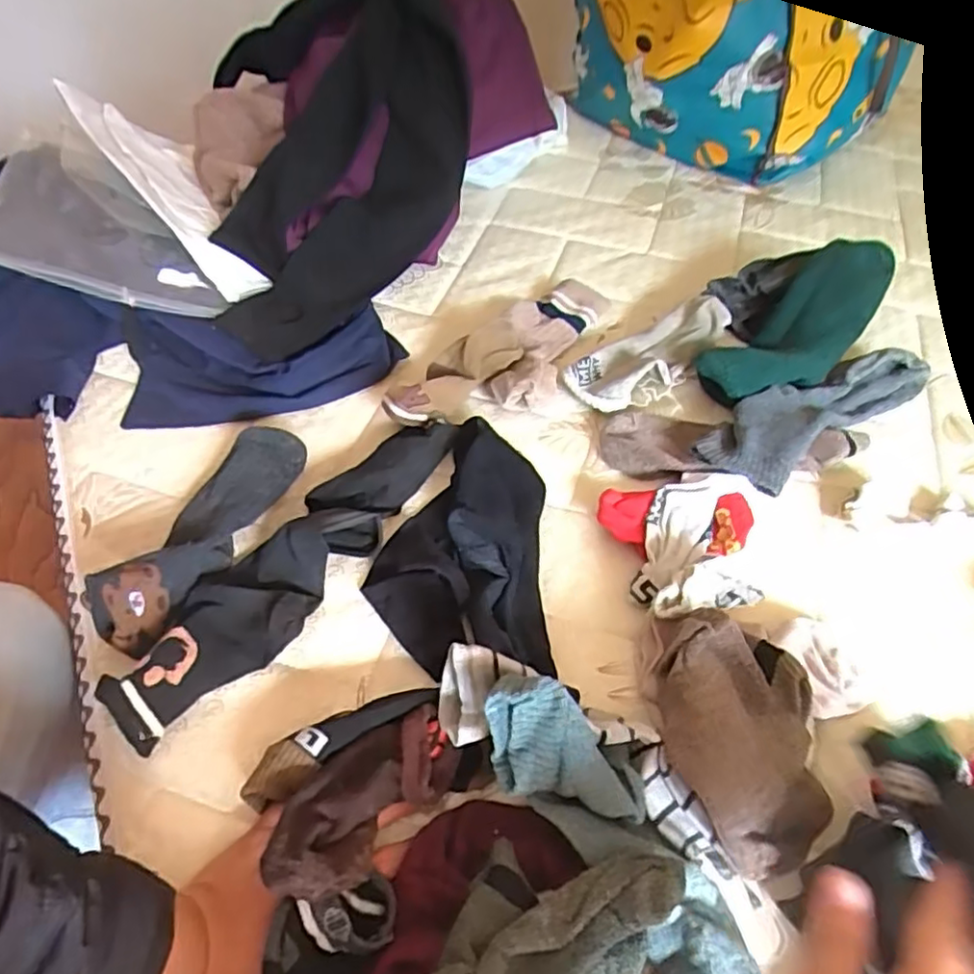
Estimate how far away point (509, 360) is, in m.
0.641
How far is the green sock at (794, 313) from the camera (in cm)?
64.6
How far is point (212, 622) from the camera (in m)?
0.474
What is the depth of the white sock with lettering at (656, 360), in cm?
66.7
